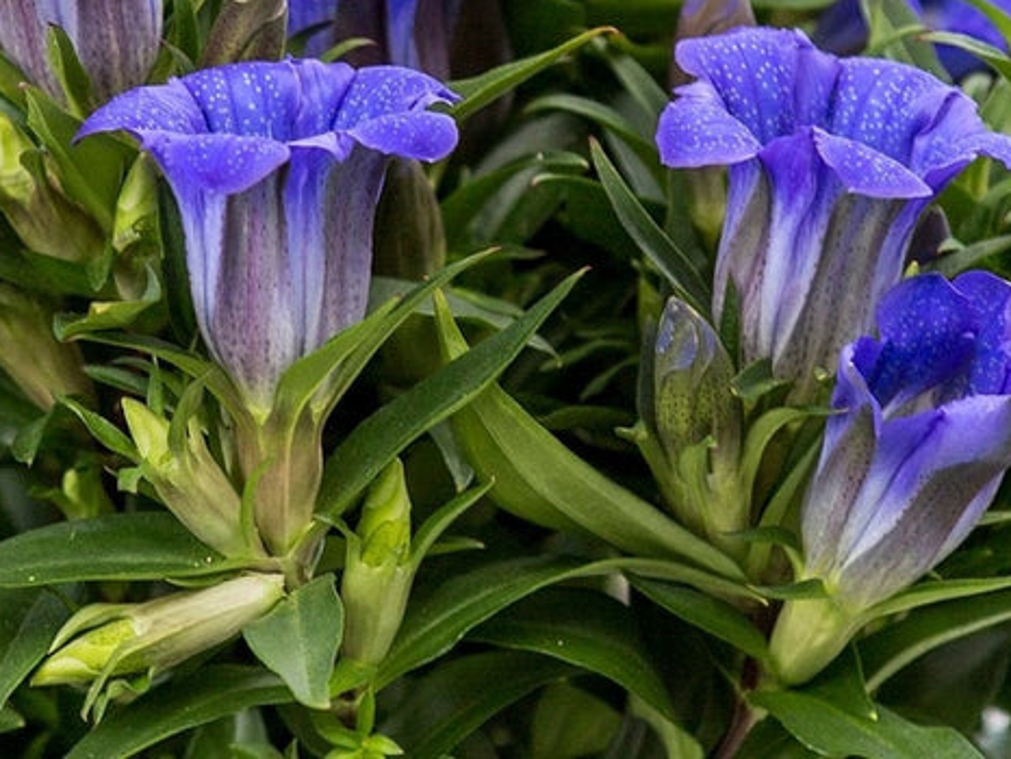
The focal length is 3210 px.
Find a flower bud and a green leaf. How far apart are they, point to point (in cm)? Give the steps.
Flower bud: pixel (155, 632), depth ≈ 37.9 cm
Green leaf: pixel (72, 556), depth ≈ 38.2 cm
Offset across the image ≈ 1.3 cm
Depth offset = 38.2 - 37.9 = 0.3 cm
Distance = √(offset across the image² + depth offset²) = √(1.3² + 0.3²) = 1.3 cm
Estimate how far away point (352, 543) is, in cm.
38.6
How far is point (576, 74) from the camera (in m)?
0.439
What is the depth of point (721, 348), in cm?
38.6
